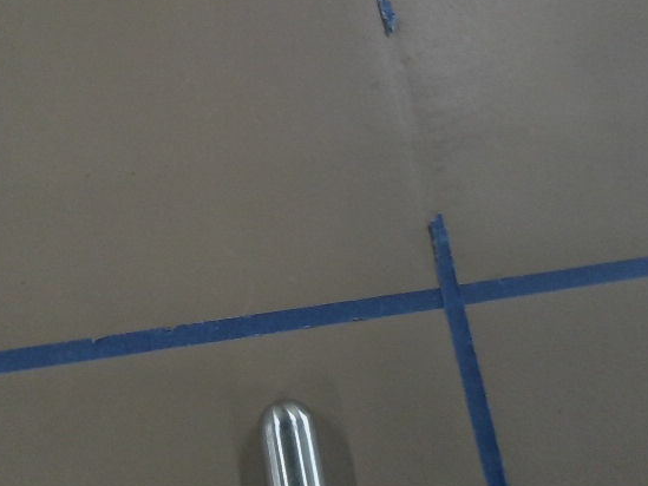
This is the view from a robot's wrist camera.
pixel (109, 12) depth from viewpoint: 28.5 centimetres
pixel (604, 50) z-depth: 32.0 centimetres
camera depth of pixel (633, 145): 30.5 centimetres
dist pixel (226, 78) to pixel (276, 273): 10.7 centimetres
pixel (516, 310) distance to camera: 27.0 centimetres
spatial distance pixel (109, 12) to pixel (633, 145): 29.1 centimetres
